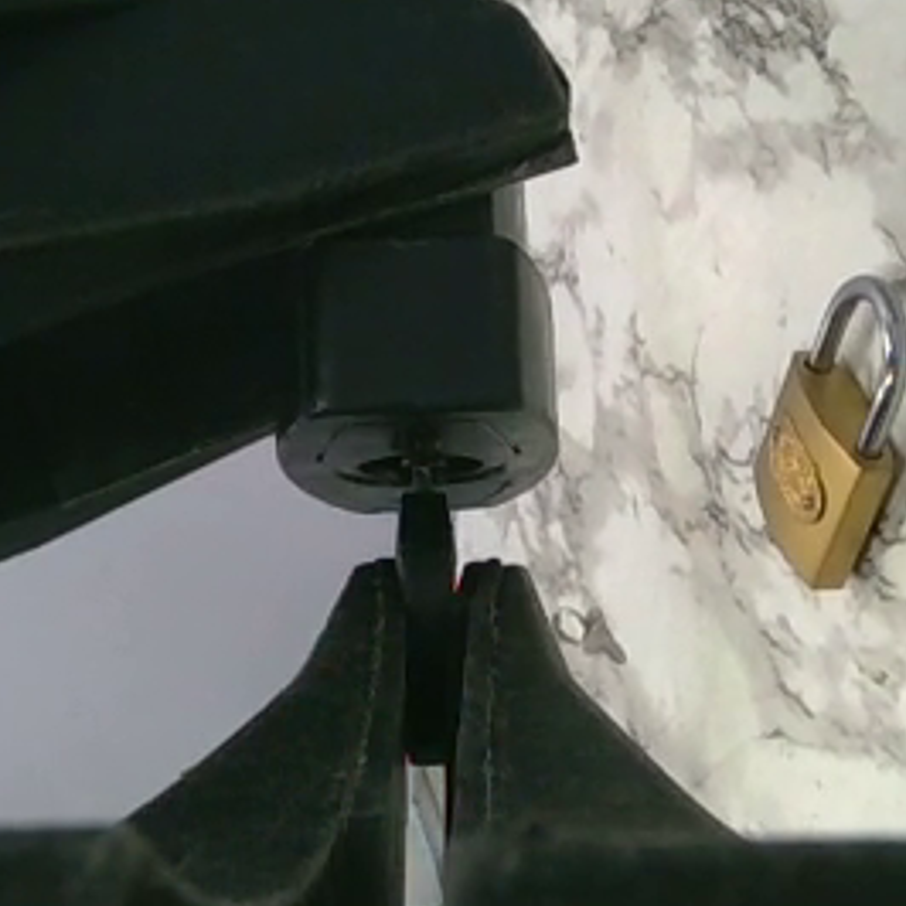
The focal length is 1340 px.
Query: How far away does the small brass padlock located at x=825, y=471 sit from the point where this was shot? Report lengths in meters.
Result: 0.249 meters
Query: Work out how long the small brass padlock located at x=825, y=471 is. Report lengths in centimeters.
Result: 5.9 centimeters
